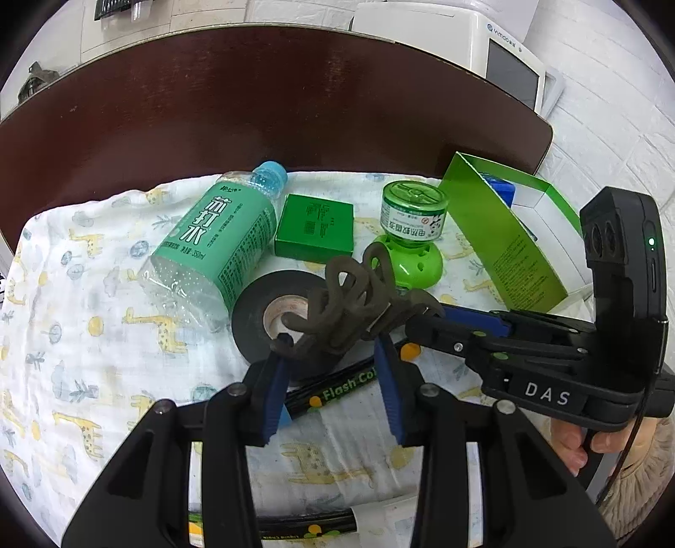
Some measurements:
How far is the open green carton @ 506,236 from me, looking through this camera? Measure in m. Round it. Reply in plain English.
From the lens, the open green carton @ 506,236 is about 0.21 meters away.

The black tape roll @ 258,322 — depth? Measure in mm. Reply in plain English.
The black tape roll @ 258,322 has a depth from the camera of 147 millimeters.

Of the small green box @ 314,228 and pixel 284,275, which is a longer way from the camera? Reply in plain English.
Between the small green box @ 314,228 and pixel 284,275, the more distant from the lens is the small green box @ 314,228.

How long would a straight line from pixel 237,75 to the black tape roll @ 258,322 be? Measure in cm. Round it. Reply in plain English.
The distance from pixel 237,75 to the black tape roll @ 258,322 is 19 centimeters.

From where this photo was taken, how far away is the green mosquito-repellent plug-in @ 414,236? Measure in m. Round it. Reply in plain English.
From the viewpoint of this photo, the green mosquito-repellent plug-in @ 414,236 is 0.15 meters away.

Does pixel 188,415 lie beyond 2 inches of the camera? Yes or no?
yes

